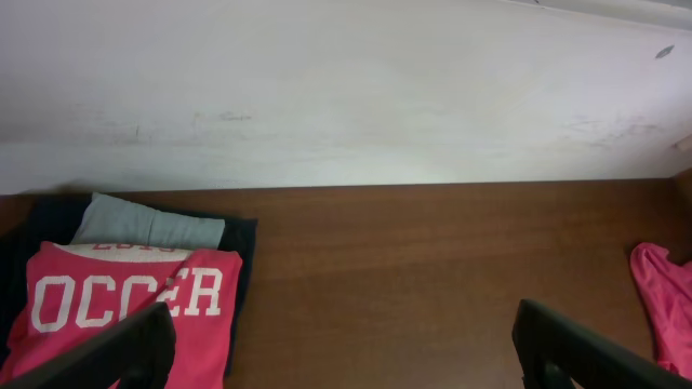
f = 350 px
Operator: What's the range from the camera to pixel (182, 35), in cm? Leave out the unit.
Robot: 30.3
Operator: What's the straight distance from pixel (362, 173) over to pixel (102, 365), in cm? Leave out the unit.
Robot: 53.1
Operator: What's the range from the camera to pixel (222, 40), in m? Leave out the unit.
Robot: 0.314
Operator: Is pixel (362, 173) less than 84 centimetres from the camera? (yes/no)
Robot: Yes.
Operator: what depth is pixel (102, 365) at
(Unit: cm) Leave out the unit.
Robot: 6.7
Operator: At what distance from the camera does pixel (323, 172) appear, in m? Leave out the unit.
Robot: 0.565
